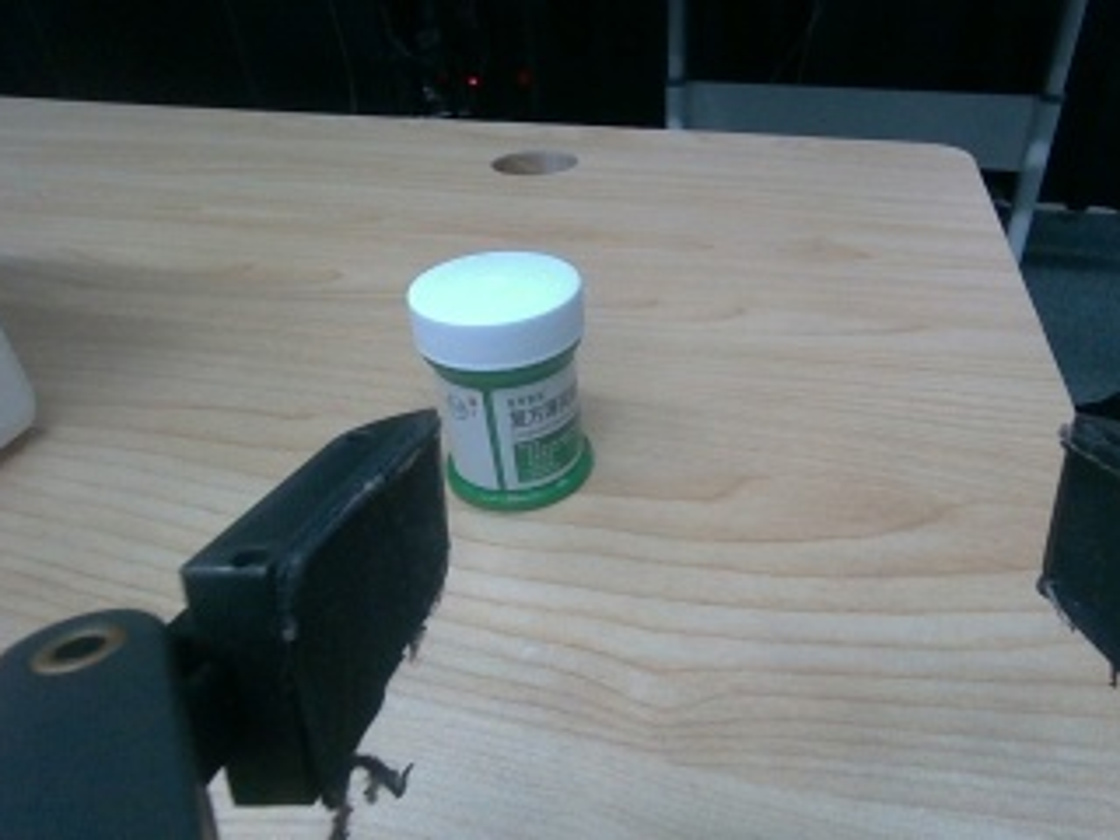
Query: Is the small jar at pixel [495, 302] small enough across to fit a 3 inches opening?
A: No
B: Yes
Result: B: Yes
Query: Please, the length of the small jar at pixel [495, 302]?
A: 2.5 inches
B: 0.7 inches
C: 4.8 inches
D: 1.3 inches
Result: A: 2.5 inches
